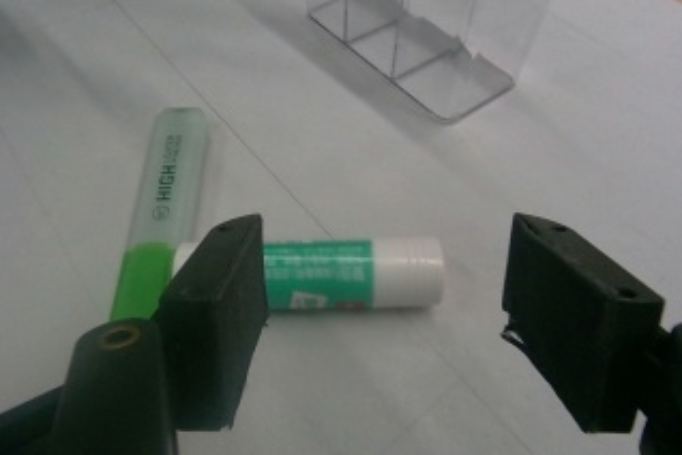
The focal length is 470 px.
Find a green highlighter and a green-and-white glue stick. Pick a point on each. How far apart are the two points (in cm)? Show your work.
Green highlighter: pixel (157, 217), depth ≈ 18.6 cm
Green-and-white glue stick: pixel (352, 273), depth ≈ 16.4 cm
Gap across the image ≈ 8.0 cm
Depth gap = 18.6 − 16.4 = 2.2 cm
Total distance = √(gap across the image² + depth gap²) = √(8.0² + 2.2²) = 8.3 cm
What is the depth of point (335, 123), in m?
0.239
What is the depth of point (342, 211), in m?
0.208
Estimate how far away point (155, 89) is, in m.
0.250
